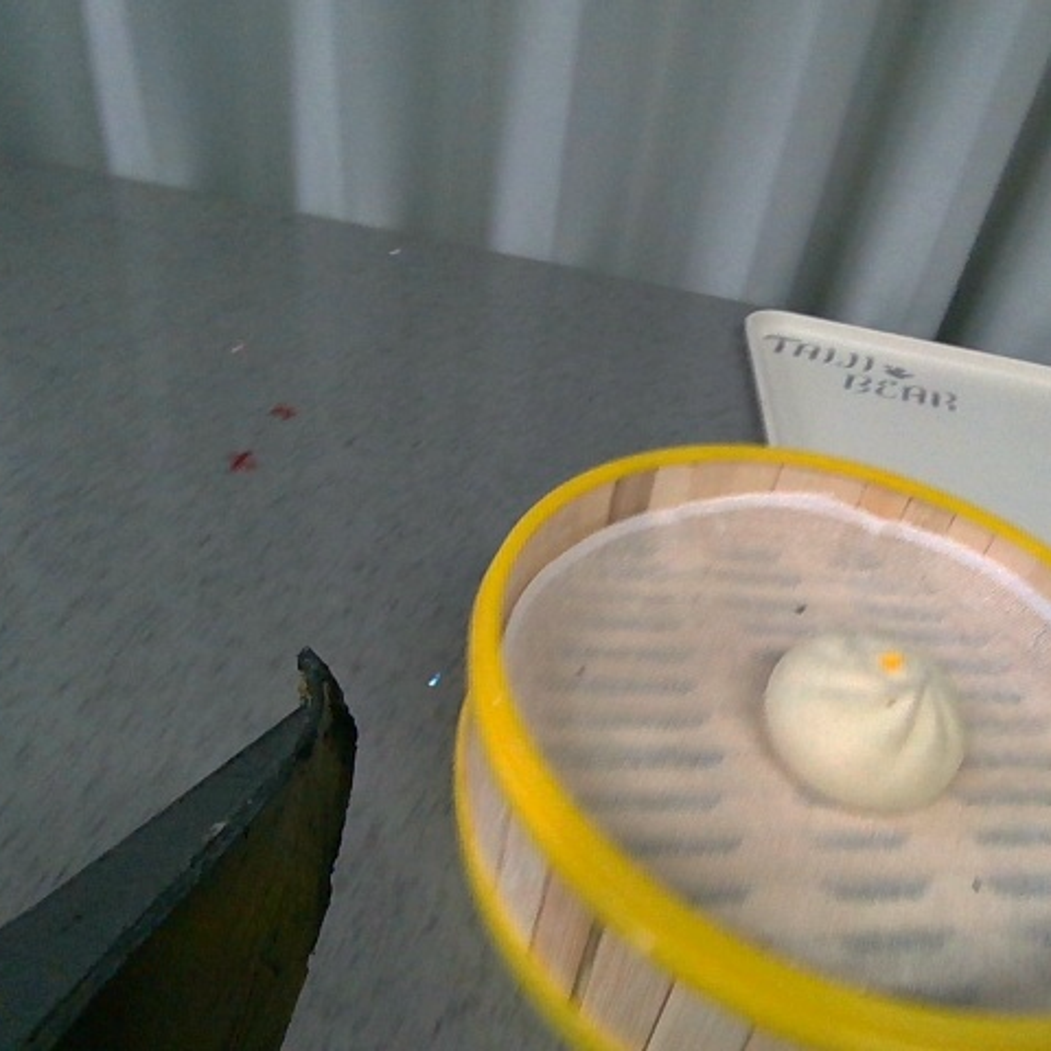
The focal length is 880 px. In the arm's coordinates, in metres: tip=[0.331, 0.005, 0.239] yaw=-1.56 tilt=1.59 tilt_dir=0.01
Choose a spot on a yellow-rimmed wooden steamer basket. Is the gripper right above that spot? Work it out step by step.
Yellow-rimmed wooden steamer basket: at (835, 896)
Going straight down, the gripper lands: below the picture
Gap right in the picture: about 0.062 m
Gap up in the picture: about 0.068 m
Picture right, in the arm's axes = (cos(yaw), sin(yaw)) = (cos(-1.56), sin(-1.56)) = (0.011, -1.000)
Picture up, in the arm's axes = (-sin(yaw), cos(yaw)) = (1.000, 0.011)
Move = gap right * picture right + gap up * picture up = 0.062 * (0.011, -1.000) + 0.068 * (1.000, 0.011) = (0.069, -0.061) m
Target = tip + move = (0.331, 0.005) + (0.069, -0.061) = (0.400, -0.056) m
Length of the move = sqrt(0.069^2 + (-0.061)^2) = 0.092 m
Lined up (within 0.02 m)? 0.092 >= 0.02, so no
